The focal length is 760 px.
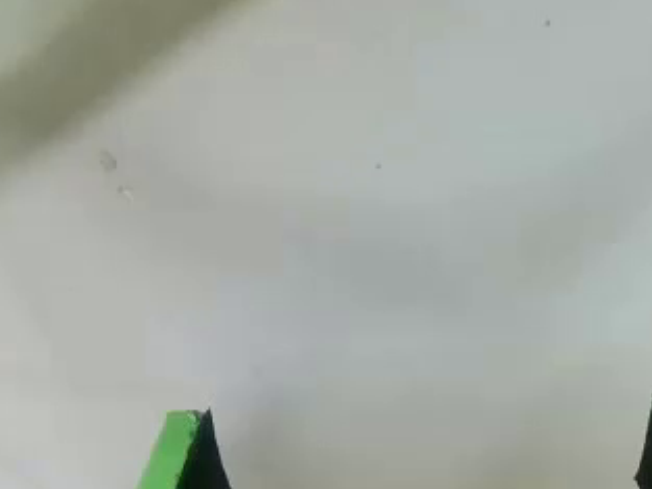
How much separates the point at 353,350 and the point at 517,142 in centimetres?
8.5

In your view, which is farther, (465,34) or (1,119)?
(1,119)

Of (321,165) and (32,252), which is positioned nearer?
(321,165)

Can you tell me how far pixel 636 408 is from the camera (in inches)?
8.63

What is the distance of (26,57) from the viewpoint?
0.280 m

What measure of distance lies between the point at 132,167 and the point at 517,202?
0.134 meters

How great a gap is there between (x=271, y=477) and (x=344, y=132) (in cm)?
11.8

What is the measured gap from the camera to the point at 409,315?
23.8 centimetres

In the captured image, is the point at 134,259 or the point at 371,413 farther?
the point at 134,259

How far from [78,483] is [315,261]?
0.124 metres

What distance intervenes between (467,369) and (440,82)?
9.3cm

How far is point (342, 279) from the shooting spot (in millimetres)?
244

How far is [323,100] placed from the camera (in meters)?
0.249

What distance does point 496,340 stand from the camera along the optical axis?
0.758 feet

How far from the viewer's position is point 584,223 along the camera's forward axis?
22.6 centimetres

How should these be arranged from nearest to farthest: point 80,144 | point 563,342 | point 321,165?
1. point 563,342
2. point 321,165
3. point 80,144

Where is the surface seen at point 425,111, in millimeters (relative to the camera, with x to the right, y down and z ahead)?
(32, -43, 240)

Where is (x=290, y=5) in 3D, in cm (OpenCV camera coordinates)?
(-1.3, -8.3, 25.4)

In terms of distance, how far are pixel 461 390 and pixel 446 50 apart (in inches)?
4.33

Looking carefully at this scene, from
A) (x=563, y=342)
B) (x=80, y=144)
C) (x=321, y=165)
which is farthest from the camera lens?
(x=80, y=144)

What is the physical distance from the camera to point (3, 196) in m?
0.278

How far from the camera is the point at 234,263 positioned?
0.253 metres

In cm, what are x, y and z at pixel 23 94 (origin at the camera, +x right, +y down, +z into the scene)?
(-12.0, -5.7, 27.9)
